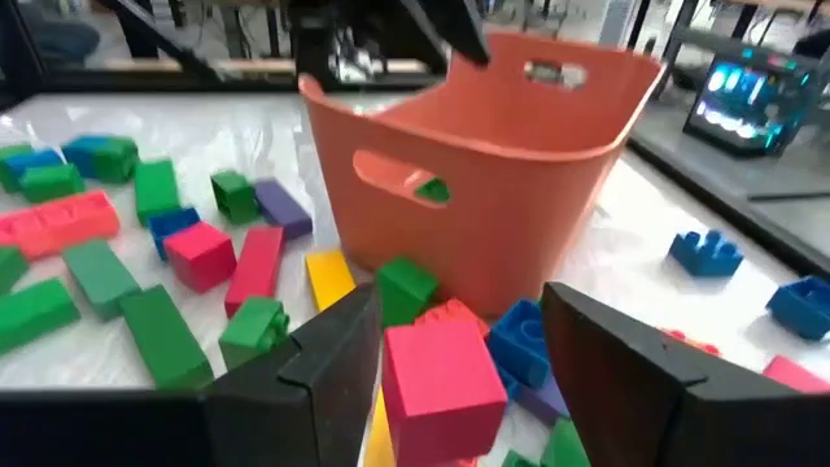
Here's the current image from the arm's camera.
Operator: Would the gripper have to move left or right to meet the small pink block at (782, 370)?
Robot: right
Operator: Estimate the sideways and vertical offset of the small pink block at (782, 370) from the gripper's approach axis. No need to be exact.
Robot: 18 centimeters right and 9 centimeters down
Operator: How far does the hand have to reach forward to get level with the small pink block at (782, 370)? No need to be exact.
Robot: 9 centimeters
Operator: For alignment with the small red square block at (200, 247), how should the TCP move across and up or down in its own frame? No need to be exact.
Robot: 14 centimeters left and 4 centimeters down
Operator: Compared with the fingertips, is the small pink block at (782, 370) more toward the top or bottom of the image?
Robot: bottom
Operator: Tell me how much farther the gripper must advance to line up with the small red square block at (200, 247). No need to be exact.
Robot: 15 centimeters
